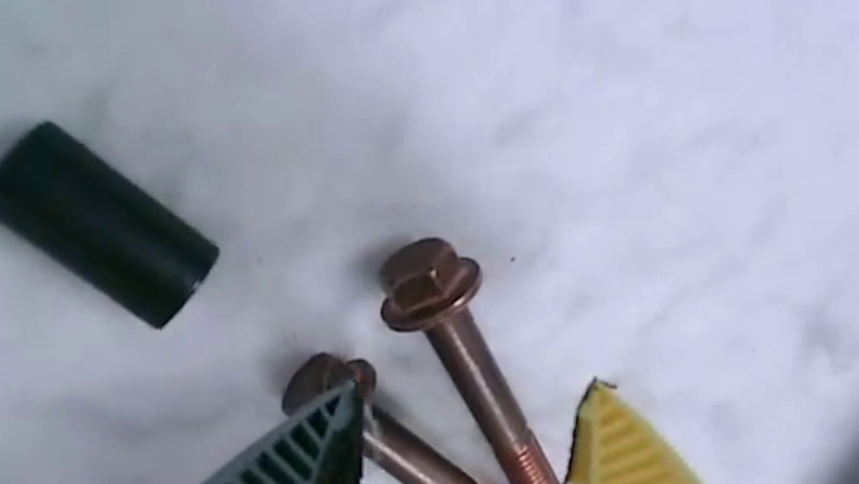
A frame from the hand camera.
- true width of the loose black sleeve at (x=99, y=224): 1.7 cm
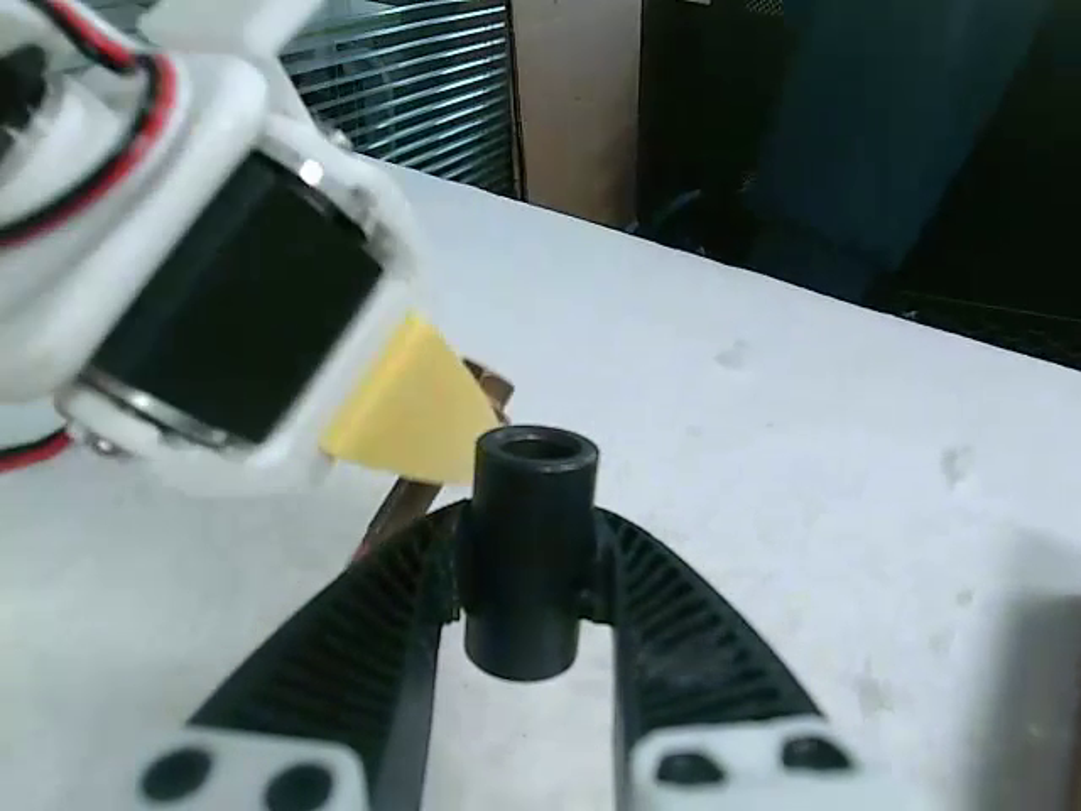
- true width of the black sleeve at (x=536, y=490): 2.2 cm
